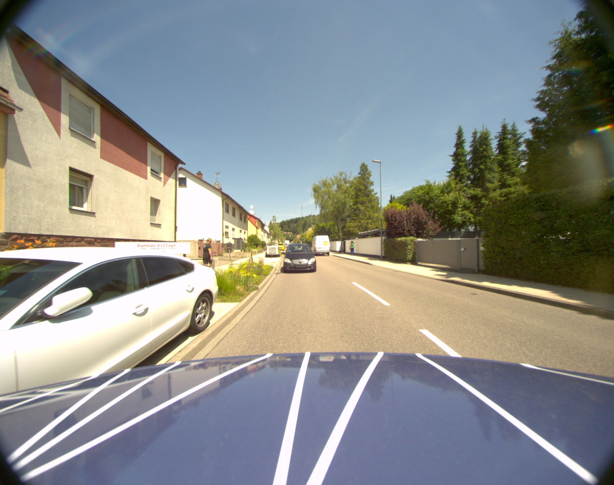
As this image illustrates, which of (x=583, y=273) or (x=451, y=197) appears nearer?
(x=583, y=273)

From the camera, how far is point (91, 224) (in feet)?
27.0

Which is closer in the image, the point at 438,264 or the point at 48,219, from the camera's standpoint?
the point at 48,219

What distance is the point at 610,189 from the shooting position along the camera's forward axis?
198 inches

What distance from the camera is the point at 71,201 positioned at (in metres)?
8.00

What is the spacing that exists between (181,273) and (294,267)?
797 centimetres

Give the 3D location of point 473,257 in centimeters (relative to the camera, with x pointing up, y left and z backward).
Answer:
(-58, -751, -982)

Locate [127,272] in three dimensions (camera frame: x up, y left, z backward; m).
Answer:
(-0.31, 2.04, -2.43)

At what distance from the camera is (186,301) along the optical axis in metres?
3.00

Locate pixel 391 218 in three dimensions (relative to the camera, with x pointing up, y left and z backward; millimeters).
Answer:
(2007, -6384, -16476)

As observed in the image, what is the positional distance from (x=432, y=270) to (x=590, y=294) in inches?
253

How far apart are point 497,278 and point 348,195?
29.6m

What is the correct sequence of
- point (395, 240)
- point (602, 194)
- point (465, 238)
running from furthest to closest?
point (465, 238)
point (395, 240)
point (602, 194)

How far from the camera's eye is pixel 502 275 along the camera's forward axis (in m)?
7.80

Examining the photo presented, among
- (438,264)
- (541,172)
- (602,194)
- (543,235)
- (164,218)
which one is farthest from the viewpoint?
(164,218)

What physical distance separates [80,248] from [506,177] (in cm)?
2814

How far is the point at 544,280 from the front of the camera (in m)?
6.56

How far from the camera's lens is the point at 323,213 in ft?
124

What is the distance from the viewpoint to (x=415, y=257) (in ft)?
46.5

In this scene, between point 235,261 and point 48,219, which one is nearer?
point 48,219

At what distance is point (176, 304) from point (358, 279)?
8.10 meters

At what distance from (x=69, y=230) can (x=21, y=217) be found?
1.37 m

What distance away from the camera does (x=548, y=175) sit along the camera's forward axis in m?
7.99
